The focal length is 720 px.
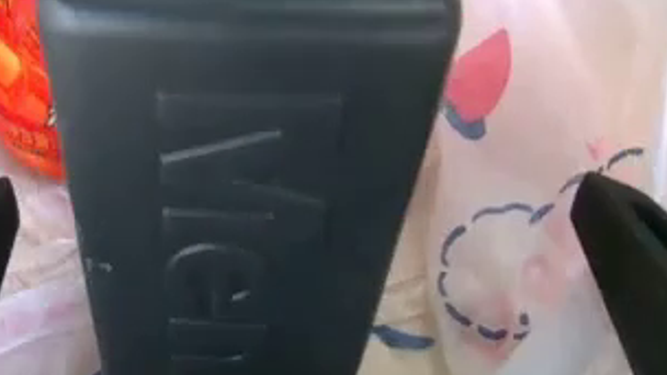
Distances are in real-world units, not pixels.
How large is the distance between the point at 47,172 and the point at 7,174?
0.010 meters

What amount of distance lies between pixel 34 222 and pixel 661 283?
131 mm

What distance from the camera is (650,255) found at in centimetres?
10.5

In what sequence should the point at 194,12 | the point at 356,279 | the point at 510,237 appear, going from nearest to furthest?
the point at 194,12 → the point at 356,279 → the point at 510,237

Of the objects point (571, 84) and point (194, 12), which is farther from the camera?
point (571, 84)

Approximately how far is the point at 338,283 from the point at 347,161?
0.019 meters

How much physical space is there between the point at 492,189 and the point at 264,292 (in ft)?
0.310

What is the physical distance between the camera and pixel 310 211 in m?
0.075

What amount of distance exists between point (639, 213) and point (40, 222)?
4.96 inches

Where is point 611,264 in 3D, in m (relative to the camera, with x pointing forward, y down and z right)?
(0.114, 0.012, 0.042)

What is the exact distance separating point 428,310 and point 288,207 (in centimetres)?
8.9

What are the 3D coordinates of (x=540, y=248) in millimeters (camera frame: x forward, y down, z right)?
(152, 13, 42)

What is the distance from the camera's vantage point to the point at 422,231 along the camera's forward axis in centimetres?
17.1

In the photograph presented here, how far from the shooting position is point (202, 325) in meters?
0.087

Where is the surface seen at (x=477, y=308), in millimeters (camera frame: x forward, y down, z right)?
(152, 25, 29)

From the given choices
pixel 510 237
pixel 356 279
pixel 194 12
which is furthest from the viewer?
pixel 510 237

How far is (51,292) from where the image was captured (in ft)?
0.486

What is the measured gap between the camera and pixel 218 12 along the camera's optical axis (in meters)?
0.060

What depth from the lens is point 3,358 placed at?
138mm

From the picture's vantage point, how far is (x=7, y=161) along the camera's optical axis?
17.4 centimetres

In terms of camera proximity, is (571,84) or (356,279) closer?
(356,279)

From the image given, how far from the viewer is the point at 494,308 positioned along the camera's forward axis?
150mm
